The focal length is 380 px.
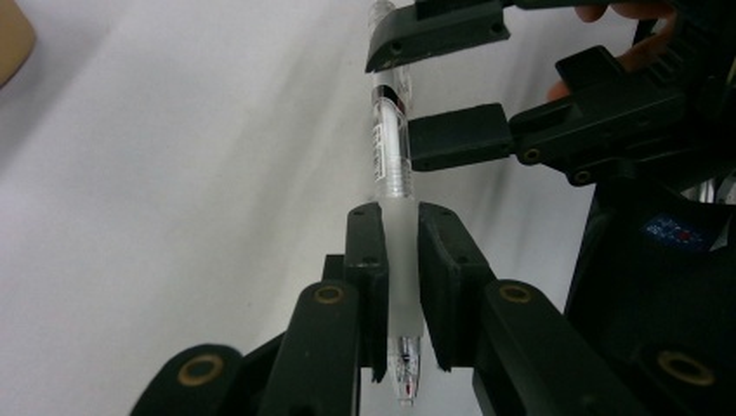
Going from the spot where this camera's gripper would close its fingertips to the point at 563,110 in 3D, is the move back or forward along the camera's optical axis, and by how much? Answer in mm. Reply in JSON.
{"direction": "forward", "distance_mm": 20}

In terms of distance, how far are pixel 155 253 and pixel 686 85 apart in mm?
208

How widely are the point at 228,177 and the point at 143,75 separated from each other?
2.59 inches

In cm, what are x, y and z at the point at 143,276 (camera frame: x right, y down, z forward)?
(-9.6, 2.9, 16.1)

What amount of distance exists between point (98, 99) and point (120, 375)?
123 millimetres

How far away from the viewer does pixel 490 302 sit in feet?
0.217

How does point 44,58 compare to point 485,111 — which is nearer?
point 485,111

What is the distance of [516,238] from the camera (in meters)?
0.197

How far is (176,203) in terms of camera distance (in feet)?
0.558

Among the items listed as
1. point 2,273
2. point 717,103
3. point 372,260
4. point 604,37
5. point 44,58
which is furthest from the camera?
point 604,37

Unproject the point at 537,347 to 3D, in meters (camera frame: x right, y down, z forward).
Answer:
(0.025, 0.020, 0.055)

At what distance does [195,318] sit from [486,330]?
0.448 feet

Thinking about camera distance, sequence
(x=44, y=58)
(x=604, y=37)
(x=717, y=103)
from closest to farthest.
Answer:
(x=717, y=103) < (x=44, y=58) < (x=604, y=37)

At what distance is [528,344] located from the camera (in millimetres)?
55

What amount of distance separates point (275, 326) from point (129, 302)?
61 millimetres

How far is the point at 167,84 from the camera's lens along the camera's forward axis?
0.596 feet

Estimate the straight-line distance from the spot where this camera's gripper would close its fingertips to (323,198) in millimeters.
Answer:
77

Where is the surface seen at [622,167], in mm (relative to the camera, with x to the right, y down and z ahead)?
(89, -14, 131)

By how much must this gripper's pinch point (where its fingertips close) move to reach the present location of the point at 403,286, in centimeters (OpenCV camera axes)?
(-0.1, 1.1, -2.5)

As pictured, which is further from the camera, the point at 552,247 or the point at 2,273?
the point at 552,247

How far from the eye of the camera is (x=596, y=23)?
24.2 centimetres

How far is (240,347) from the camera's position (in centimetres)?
16.1

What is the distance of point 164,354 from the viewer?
0.156 metres

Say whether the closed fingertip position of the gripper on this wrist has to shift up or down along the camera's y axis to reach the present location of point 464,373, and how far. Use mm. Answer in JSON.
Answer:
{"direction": "down", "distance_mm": 70}

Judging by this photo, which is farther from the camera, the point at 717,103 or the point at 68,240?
the point at 68,240

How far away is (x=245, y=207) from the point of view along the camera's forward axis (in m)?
0.175

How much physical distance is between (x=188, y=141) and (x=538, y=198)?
7.16 inches
